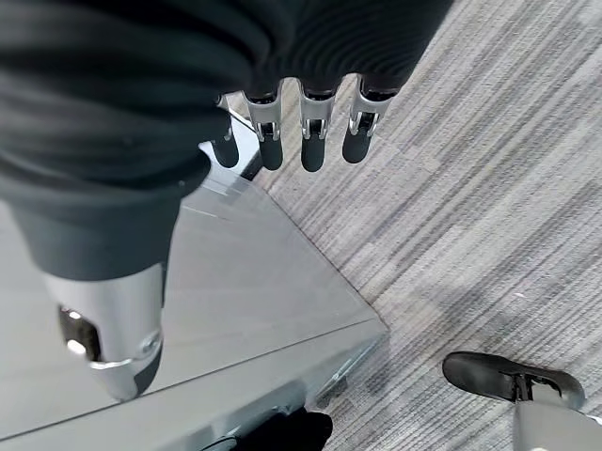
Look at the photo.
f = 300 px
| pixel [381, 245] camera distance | 594mm |
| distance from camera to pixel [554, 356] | 445mm |
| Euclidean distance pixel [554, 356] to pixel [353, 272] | 335mm |
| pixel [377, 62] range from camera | 82mm |
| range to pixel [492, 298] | 494mm |
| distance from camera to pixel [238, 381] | 229mm |
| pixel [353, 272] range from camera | 618mm |
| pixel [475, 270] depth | 510mm |
